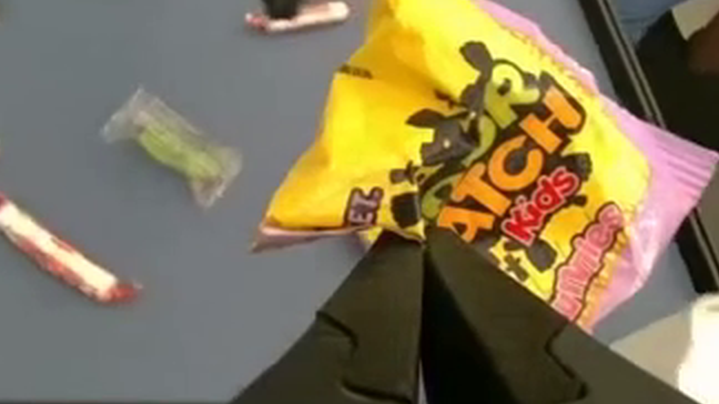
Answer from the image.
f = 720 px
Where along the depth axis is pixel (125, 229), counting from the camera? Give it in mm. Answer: 364
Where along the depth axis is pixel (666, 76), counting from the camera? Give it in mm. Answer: 1467
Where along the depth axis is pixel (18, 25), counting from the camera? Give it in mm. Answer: 374
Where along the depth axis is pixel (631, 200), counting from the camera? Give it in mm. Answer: 120
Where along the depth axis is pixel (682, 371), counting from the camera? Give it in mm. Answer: 420
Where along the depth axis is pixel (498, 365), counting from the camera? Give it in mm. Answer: 68
